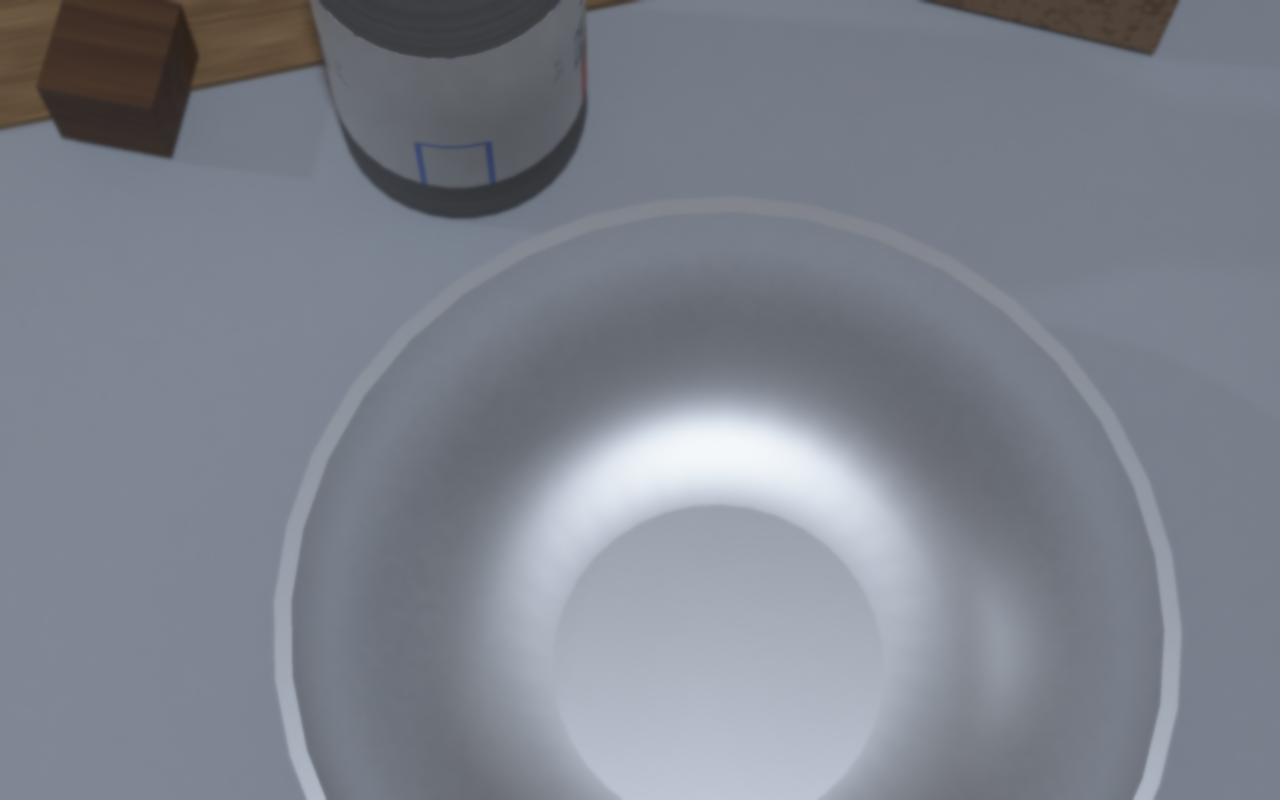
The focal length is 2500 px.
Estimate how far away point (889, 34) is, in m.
0.516
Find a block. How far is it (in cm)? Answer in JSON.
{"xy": [119, 72], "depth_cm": 48.3}
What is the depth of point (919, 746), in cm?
46.5
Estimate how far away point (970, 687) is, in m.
0.466
